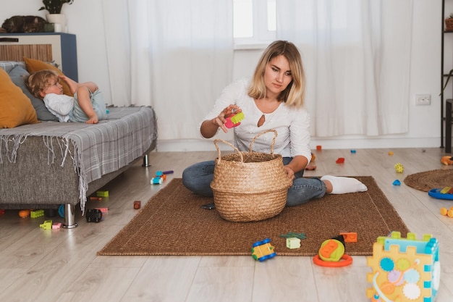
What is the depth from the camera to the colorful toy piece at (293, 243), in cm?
219.1
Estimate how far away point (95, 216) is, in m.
2.688
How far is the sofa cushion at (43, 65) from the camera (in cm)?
366.1
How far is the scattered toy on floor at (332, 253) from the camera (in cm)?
207.0
